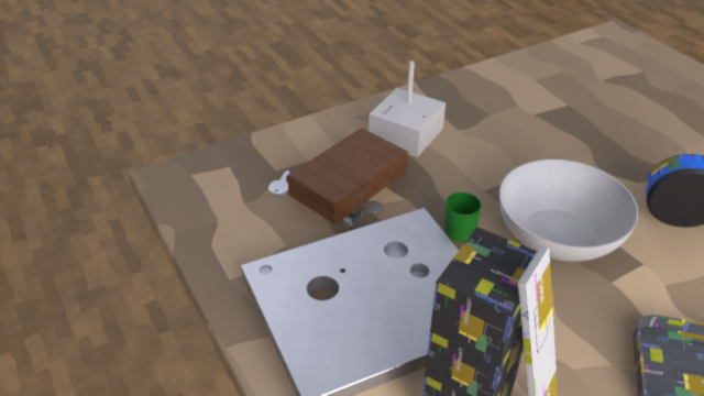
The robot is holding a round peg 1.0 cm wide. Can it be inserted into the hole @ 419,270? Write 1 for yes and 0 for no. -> 1
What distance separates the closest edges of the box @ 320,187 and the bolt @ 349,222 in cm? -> Around 0.5 cm.
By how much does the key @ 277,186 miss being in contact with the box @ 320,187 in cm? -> Around 0.6 cm.
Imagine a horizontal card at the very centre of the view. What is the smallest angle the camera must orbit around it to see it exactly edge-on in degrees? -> Around 41 deg.
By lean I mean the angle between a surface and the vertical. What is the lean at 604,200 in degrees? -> Around 34 deg.
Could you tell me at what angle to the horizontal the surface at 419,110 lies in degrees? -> Around 1 deg.
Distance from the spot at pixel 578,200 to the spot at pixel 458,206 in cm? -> Around 14.4 cm.
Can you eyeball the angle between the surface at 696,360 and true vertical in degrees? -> Around 90 deg.
